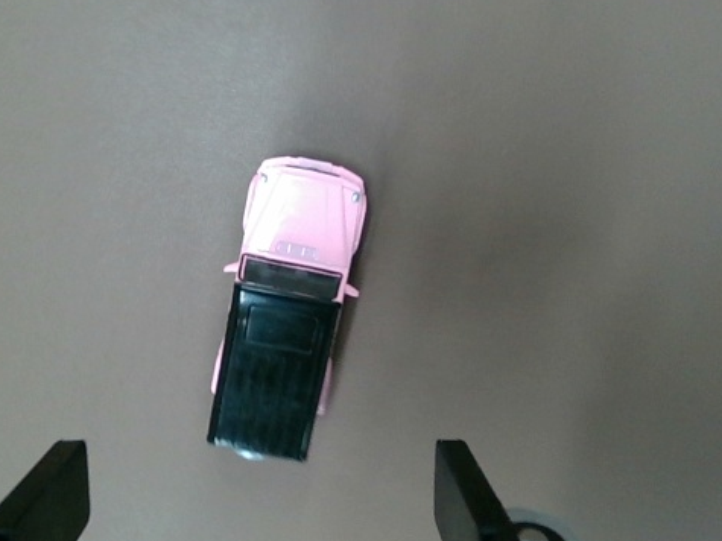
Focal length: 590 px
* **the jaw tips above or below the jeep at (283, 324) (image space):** below
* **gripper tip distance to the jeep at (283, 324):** 7.7 centimetres
